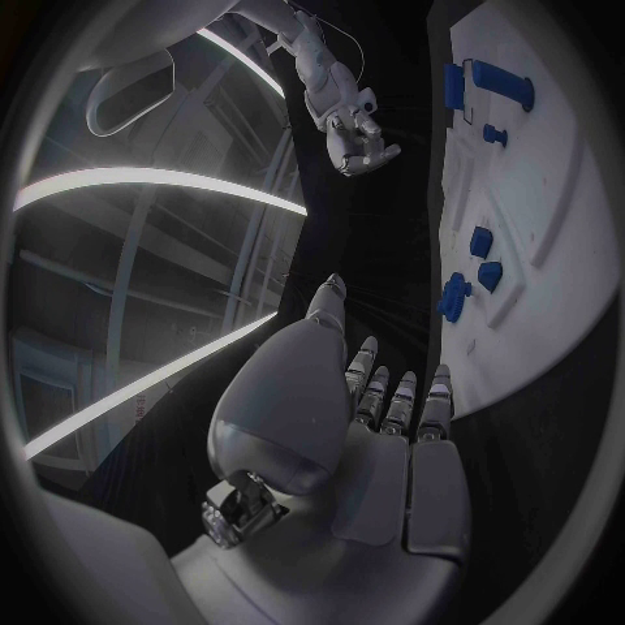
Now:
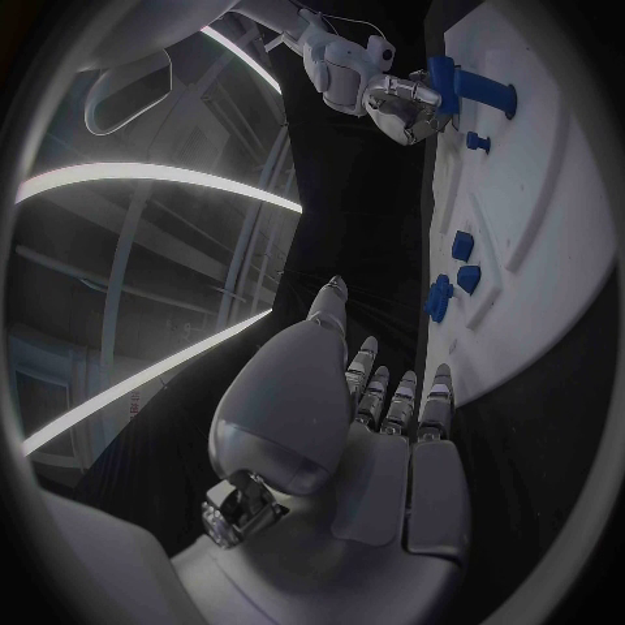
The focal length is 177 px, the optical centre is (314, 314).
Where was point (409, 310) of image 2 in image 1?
[416, 311]
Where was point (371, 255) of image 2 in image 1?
[377, 256]
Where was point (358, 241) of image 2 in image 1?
[364, 242]
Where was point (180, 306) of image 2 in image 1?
[185, 310]
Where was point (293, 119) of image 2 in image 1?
[296, 121]
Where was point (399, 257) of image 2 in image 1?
[405, 257]
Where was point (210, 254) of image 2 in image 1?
[215, 258]
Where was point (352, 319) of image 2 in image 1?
[358, 321]
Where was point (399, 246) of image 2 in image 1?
[405, 247]
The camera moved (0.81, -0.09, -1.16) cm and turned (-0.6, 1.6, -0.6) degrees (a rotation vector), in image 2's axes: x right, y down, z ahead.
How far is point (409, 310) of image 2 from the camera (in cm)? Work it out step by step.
Same point in image 1: (416, 311)
Lens distortion: too large to triangulate
Estimated depth ≈ 101.5 cm
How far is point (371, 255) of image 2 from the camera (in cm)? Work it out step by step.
Same point in image 1: (377, 256)
Lens distortion: too large to triangulate
Estimated depth ≈ 126.8 cm
